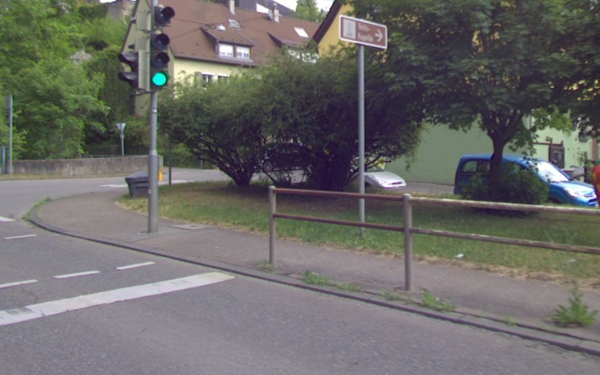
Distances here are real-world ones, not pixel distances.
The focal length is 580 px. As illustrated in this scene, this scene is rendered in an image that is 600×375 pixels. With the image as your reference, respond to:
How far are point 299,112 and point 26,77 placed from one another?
92.9 ft

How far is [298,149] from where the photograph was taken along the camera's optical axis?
1599 centimetres

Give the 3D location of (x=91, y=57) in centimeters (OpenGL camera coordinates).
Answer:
(-2333, 1436, -6774)

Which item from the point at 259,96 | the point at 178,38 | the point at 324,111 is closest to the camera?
the point at 324,111

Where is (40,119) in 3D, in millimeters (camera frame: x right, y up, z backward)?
(-13960, 3682, -33213)

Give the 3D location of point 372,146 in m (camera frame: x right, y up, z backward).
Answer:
(1.88, 1.02, -14.75)

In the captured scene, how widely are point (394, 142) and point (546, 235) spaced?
6.98m

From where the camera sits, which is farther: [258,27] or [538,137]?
[258,27]

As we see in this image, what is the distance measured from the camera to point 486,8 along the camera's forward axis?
30.4 feet

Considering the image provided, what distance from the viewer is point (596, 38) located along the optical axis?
8.92 meters

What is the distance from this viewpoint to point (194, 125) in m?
16.9

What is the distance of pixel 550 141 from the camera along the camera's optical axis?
11757mm

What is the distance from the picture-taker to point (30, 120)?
1339 inches

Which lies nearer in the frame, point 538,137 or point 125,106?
point 538,137

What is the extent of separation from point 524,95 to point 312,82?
5.07 metres

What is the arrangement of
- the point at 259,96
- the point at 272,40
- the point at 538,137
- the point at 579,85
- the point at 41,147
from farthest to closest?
the point at 272,40 > the point at 41,147 > the point at 259,96 > the point at 538,137 > the point at 579,85

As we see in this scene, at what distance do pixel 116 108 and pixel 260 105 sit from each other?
35634 millimetres

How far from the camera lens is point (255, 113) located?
13.8m

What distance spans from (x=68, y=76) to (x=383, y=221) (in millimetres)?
29172

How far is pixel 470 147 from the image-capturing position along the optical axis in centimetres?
2427

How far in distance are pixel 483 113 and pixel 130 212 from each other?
8445 millimetres

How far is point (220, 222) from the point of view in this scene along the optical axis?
11.1m

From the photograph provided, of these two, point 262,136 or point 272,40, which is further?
point 272,40
